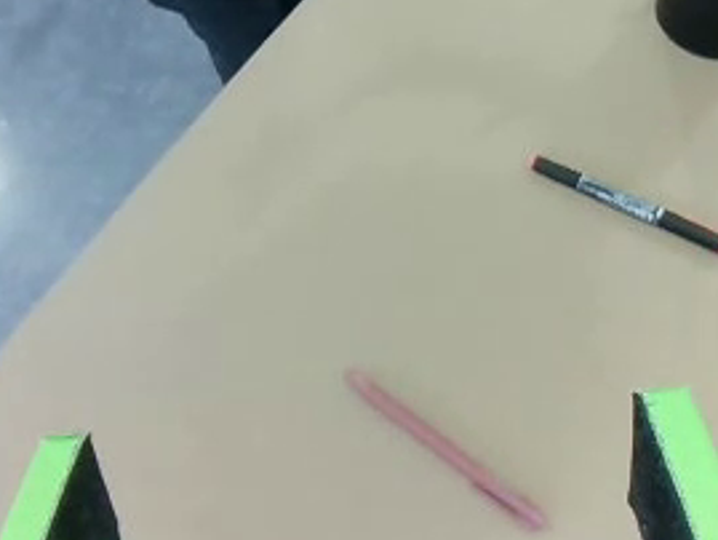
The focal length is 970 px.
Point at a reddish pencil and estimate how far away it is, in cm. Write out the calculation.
Position in the image: (444, 445)
Endpoints: (347, 373), (543, 527)
Apparent size = sqrt((543 - 347)^2 + (527 - 373)^2) = 249 px
Actual size: about 14.3 cm
Depth = focal length * actual size / apparent size = 970 * 14.3 / 249 = 55.7 cm
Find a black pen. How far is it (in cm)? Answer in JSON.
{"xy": [633, 204], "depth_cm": 57.1}
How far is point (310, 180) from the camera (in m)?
0.624
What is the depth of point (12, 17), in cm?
200.3
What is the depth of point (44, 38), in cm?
195.4
